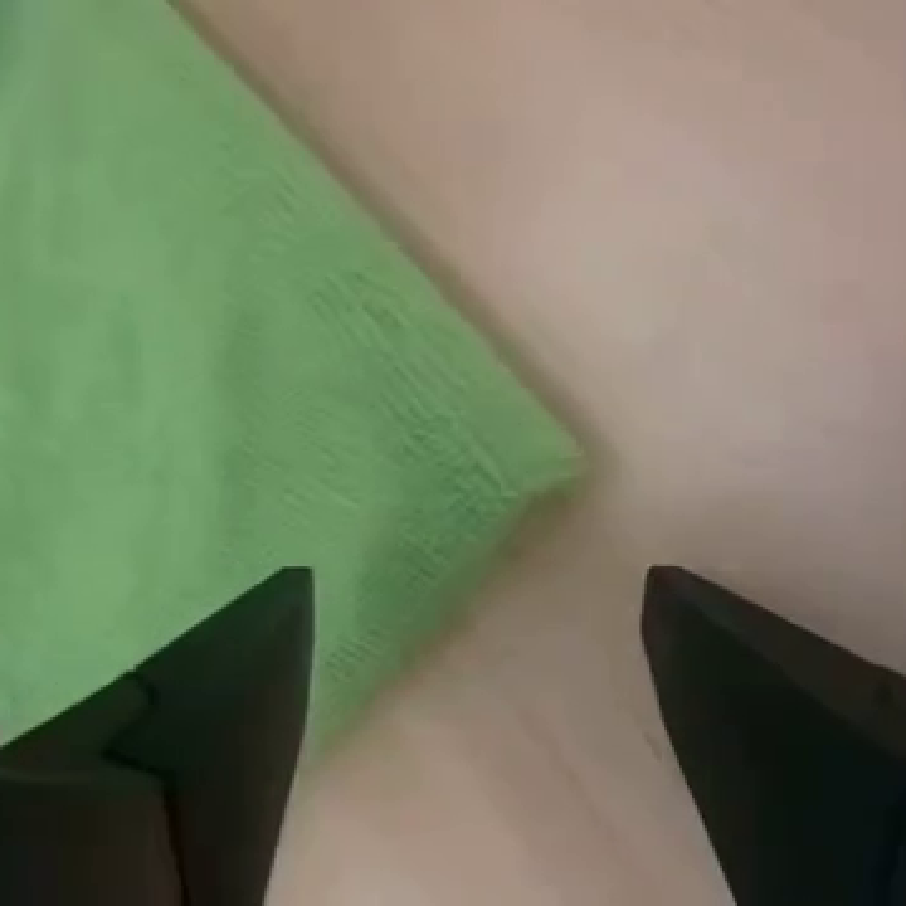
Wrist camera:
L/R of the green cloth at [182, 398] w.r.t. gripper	left
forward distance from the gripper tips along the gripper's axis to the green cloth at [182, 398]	71mm
